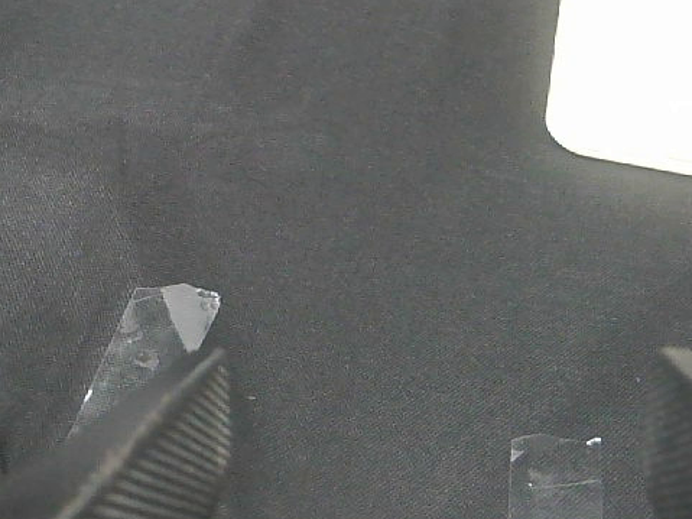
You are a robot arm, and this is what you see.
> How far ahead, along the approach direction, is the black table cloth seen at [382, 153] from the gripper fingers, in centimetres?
roughly 35.6 cm
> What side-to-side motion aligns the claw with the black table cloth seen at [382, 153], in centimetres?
left 2.9 cm
